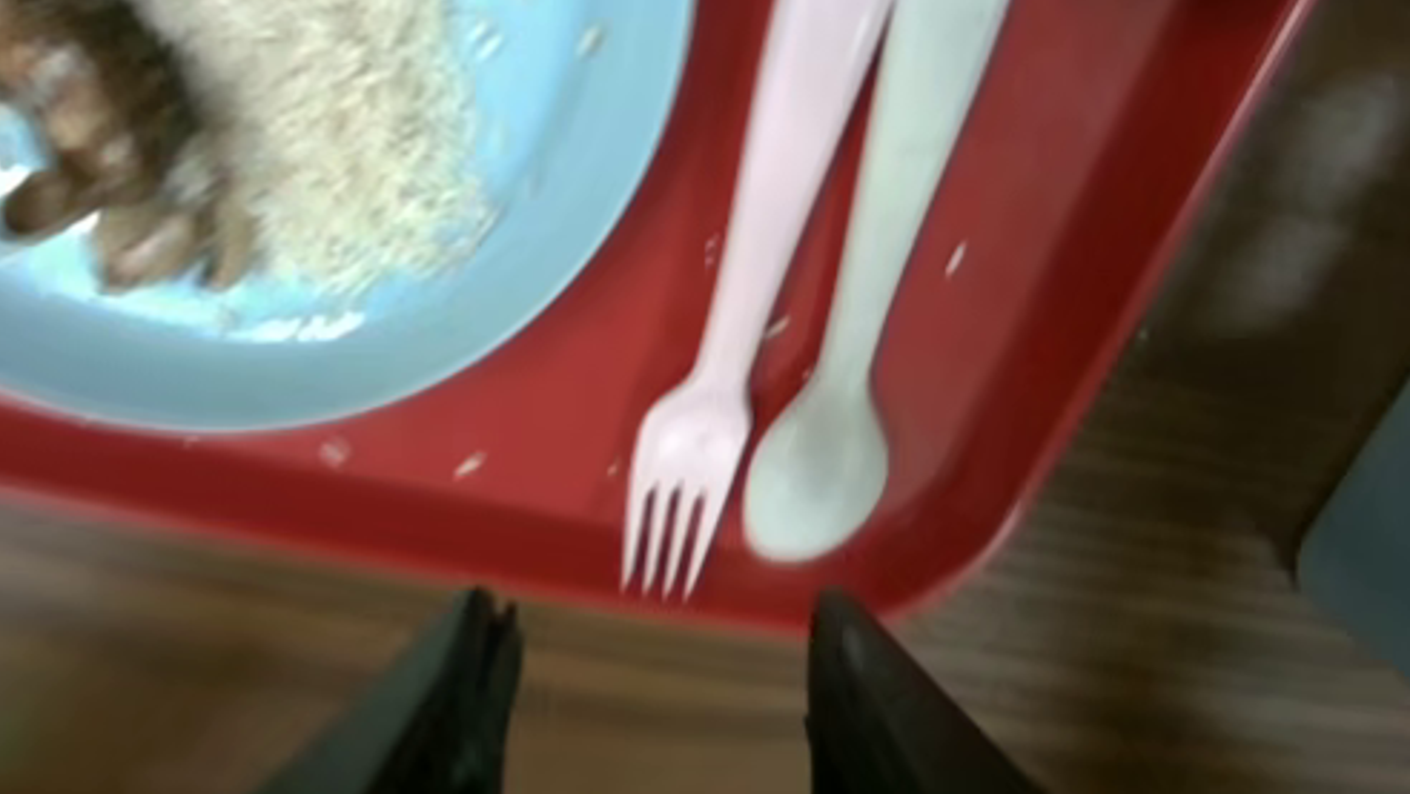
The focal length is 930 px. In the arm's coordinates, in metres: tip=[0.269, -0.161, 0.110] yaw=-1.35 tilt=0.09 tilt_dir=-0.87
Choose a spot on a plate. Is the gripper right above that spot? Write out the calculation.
Plate: at (574, 75)
Going straight down, the gripper lands at: (616, 240)
Error right in the image ≈ -0.008 m
Error up in the image ≈ 0.036 m
Image right, in the arm's axes = (cos(yaw), sin(yaw)) = (cos(-1.35), sin(-1.35)) = (0.219, -0.976)
Image up, in the arm's axes = (-sin(yaw), cos(yaw)) = (0.976, 0.219)
Move = error right × image right + error up × image up = -0.008 × (0.219, -0.976) + 0.036 × (0.976, 0.219) = (0.033, 0.016) m
Goal = tip + move = (0.269, -0.161) + (0.033, 0.016) = (0.302, -0.145) m
Distance to move = √(0.033² + 0.016²) = 0.037 m
Lined up (within 0.02 m)? 0.037 ≥ 0.02, so no
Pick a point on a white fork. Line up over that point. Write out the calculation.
White fork: at (760, 276)
Going straight down, the gripper lands at: (616, 240)
Error right in the image ≈ 0.031 m
Error up in the image ≈ -0.007 m
Image right, in the arm's axes = (cos(yaw), sin(yaw)) = (cos(-1.35), sin(-1.35)) = (0.219, -0.976)
Image up, in the arm's axes = (-sin(yaw), cos(yaw)) = (0.976, 0.219)
Move = error right × image right + error up × image up = 0.031 × (0.219, -0.976) + (-0.007) × (0.976, 0.219) = (0.000, -0.032) m
Goal = tip + move = (0.269, -0.161) + (0.000, -0.032) = (0.269, -0.193) m
Distance to move = √(0.000² + (-0.032)²) = 0.032 m
Lined up to begin with (within 0.02 m)? 0.032 ≥ 0.02, so no
